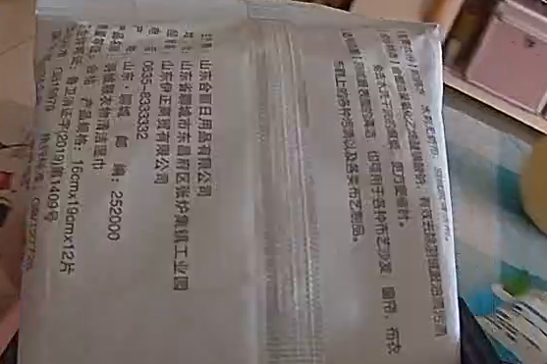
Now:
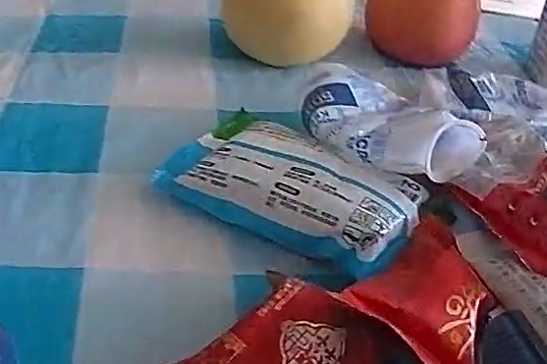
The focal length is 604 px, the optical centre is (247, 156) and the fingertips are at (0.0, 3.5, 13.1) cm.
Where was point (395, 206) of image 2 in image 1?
out of view
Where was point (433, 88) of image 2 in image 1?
out of view
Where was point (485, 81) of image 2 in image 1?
out of view
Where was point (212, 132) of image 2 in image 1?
[500, 283]
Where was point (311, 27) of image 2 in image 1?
out of view
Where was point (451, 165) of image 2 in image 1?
out of view
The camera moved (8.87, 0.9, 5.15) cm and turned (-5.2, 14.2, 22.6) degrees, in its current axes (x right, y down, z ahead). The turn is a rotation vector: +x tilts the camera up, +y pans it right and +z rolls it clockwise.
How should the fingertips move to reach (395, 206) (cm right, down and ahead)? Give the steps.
Same point in image 1: out of view, so can't triangulate
Depth ≈ 22.7 cm
Right of the camera = (x - centre x) × depth / focal length = (395 - 247) × 22.7 / 604 = 5.6 cm
Down from the camera = (y - centre y) × depth / focal length = (206 - 156) × 22.7 / 604 = 1.9 cm
From the fingertips = (right, down, depth) - fingertips = (5.6, 1.9, 22.7) - (0.0, 3.5, 13.1) = (5.6, -1.6, 9.6) cm
Is that point where the fingertips would close? no
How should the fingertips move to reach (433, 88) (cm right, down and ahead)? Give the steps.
Same point in image 1: out of view, so can't triangulate
Depth ≈ 32.3 cm
Right of the camera ≈ 10.4 cm
Down from the camera ≈ -3.7 cm
From the fingertips = (right, down, depth) - fingertips = (10.4, -3.7, 32.3) - (0.0, 3.5, 13.1) = (10.4, -7.2, 19.2) cm
Is that point where the fingertips would close? no
